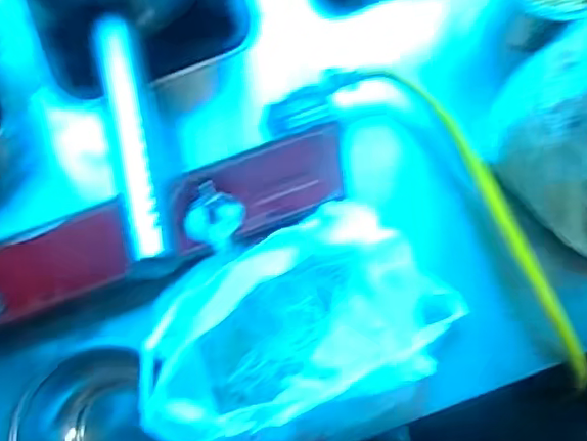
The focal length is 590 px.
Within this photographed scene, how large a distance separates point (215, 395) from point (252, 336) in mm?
66

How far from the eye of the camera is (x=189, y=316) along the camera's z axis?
51.6cm

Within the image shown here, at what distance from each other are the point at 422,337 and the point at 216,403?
210 mm

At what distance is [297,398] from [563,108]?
350 millimetres

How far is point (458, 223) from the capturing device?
26.81 inches

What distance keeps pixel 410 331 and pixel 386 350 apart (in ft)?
0.097

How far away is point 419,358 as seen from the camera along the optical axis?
52.8 centimetres

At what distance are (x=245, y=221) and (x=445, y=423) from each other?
37.80 inches

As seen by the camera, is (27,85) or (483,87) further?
(483,87)

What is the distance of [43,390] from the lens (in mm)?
551

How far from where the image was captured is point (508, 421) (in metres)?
1.352

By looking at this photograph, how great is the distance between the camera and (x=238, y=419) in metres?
0.471

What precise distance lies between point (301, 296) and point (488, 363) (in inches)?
9.17

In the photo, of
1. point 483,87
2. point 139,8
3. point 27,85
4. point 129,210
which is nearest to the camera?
point 129,210

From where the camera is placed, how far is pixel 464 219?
2.201ft

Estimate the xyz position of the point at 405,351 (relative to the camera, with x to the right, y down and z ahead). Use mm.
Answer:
(105, 126, 542)

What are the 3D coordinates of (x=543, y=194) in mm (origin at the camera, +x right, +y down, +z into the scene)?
(242, -20, 585)

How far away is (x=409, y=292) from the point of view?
543 mm

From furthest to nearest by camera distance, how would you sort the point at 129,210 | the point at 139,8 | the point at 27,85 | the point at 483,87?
1. the point at 483,87
2. the point at 27,85
3. the point at 139,8
4. the point at 129,210

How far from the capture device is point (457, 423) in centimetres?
132.3

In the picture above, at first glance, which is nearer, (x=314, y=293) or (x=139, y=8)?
(x=139, y=8)

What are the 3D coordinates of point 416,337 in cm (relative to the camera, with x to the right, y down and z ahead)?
(11.9, 11.5, 55.7)
